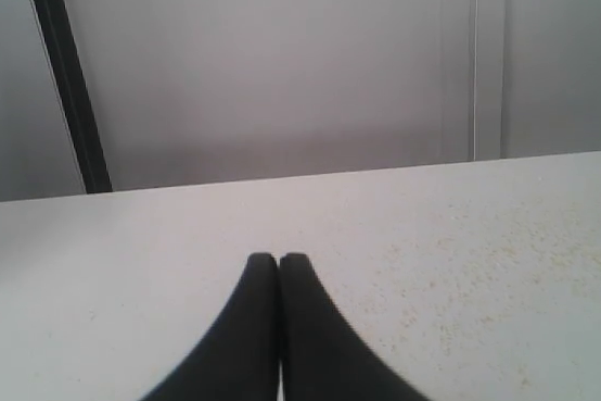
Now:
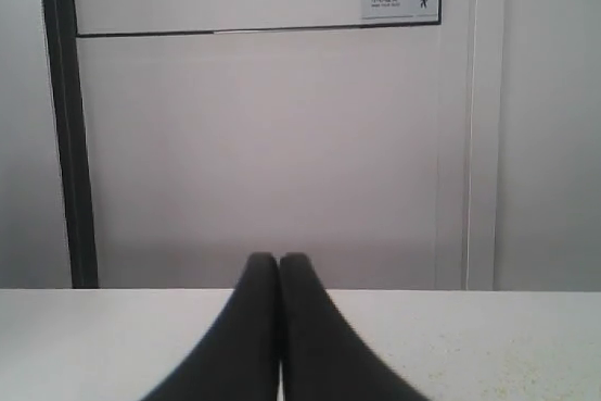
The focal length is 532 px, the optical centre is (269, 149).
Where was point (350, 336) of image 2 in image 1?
on the gripper
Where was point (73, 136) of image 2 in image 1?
[62, 44]
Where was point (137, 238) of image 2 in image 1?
[142, 143]
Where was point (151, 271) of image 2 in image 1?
[160, 173]
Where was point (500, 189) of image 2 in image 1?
[507, 61]
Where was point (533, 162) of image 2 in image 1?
[541, 29]
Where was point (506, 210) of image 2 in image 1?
[513, 82]
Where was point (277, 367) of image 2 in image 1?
on the gripper
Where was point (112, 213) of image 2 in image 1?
[114, 120]
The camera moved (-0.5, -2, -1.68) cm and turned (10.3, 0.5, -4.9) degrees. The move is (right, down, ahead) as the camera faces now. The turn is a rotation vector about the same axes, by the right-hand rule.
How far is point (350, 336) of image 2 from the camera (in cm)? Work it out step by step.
Match in image 1: it moves with the camera, so can't triangulate
Depth ~ 8.3 cm
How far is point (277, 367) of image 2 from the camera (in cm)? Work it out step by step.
Match in image 1: it moves with the camera, so can't triangulate
Depth ~ 8.9 cm
